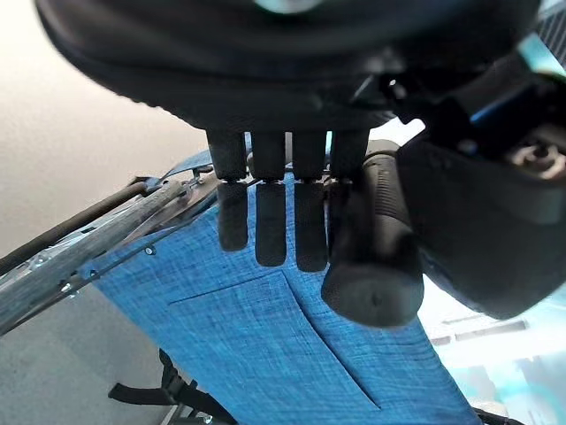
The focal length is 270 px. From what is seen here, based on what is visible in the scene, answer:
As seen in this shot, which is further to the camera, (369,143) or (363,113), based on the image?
(369,143)

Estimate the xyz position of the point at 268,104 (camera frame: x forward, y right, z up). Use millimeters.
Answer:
(63, -6, 28)

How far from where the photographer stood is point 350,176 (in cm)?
9.6

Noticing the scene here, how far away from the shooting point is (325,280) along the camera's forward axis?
2.99 inches

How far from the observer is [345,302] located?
7.3cm

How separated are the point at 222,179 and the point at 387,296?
8.3 cm

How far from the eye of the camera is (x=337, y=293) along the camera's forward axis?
7.3 centimetres

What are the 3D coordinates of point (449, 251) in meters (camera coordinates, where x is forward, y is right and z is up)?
(0.062, 0.036, -0.007)

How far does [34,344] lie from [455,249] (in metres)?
0.869

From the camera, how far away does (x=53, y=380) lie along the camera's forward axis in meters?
0.598

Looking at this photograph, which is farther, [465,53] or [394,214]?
[394,214]

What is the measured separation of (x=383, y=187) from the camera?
82mm

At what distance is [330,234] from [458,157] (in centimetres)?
4.5

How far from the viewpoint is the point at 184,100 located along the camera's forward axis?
61 millimetres

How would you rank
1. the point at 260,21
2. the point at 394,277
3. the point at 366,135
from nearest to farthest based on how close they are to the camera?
the point at 260,21
the point at 394,277
the point at 366,135

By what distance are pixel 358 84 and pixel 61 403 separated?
34.71 inches

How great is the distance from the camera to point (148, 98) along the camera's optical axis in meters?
0.061

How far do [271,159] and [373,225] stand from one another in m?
0.051

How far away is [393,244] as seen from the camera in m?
0.067

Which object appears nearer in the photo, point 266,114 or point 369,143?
point 266,114

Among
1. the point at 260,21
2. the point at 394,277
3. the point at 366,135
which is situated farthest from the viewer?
the point at 366,135

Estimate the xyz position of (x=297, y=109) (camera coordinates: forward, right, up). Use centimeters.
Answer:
(6.5, 0.0, 2.8)

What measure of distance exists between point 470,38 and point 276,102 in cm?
3.9
